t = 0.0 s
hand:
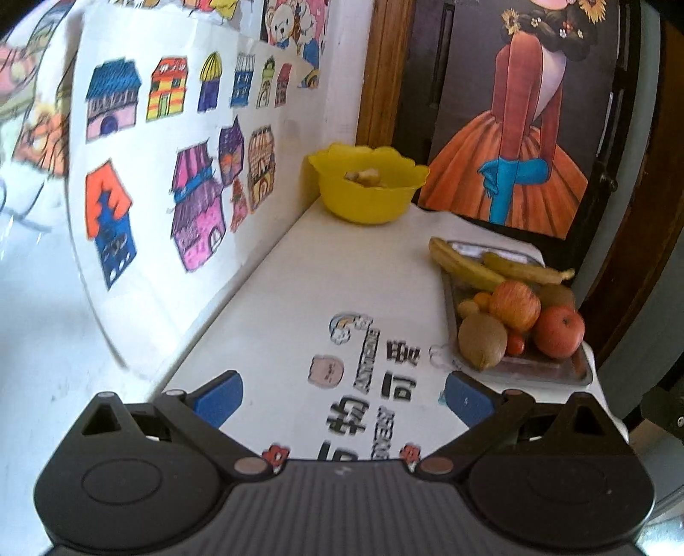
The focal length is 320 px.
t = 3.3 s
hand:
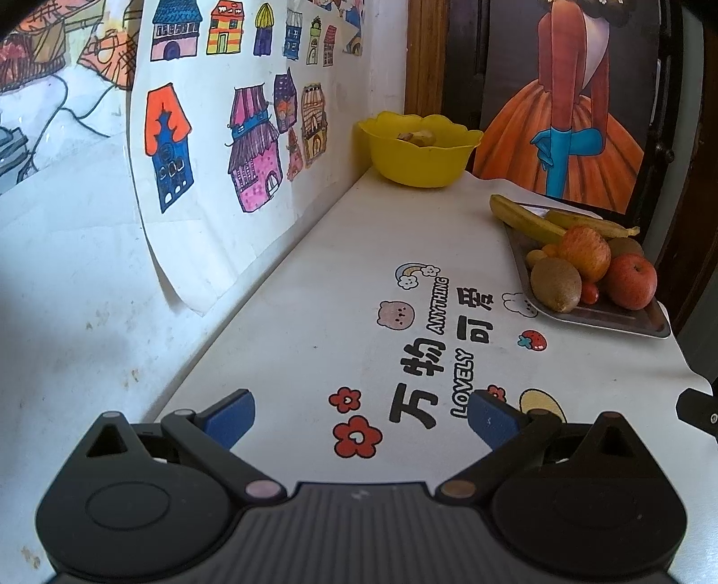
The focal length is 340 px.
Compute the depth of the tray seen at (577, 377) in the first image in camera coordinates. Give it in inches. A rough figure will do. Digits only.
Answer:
12
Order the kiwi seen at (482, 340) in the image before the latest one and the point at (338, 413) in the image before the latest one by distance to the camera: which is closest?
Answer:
point at (338, 413) in the image before the latest one
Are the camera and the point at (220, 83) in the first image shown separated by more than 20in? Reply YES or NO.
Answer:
NO
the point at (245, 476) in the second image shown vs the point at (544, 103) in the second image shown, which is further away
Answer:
point at (544, 103) in the second image shown
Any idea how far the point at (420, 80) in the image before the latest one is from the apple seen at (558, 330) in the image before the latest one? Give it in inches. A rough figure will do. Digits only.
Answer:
29
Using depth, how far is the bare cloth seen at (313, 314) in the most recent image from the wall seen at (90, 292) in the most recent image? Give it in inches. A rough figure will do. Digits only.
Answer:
7
